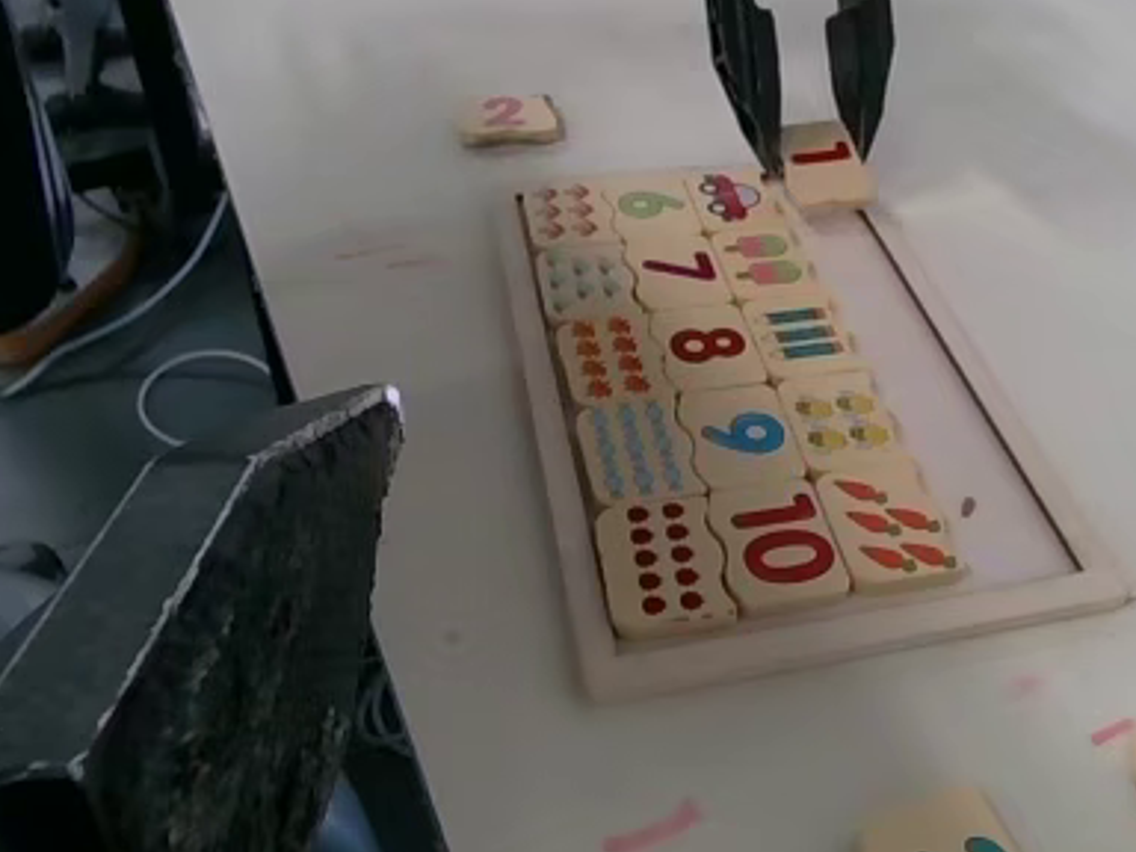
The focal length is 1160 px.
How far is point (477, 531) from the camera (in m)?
0.281
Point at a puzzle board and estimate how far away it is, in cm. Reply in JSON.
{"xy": [1028, 554], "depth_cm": 28.0}
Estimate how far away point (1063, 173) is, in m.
0.413
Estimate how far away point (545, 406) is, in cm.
31.0
